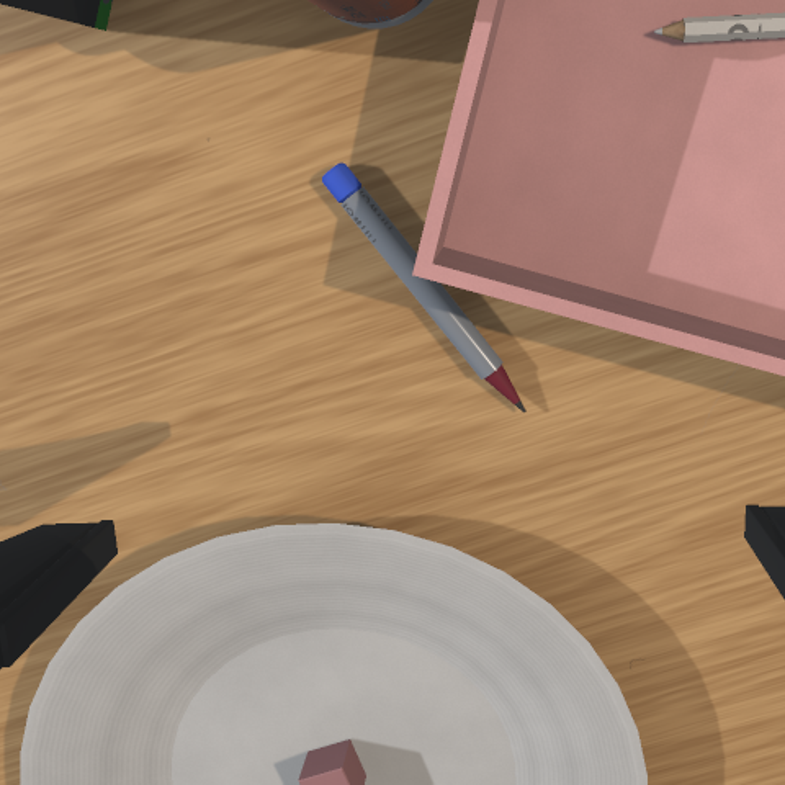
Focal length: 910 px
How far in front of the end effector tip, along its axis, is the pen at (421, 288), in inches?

7.5 inches in the pointing direction.

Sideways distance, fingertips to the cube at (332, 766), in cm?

About 5.5 centimeters to the left.

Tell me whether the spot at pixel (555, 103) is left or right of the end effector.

Confirmed: right.

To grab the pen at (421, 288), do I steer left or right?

Confirmed: left.

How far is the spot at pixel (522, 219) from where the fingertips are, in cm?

The spot at pixel (522, 219) is 20.0 centimeters away.

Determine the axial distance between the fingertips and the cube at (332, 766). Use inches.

Around 7.3 inches to go.

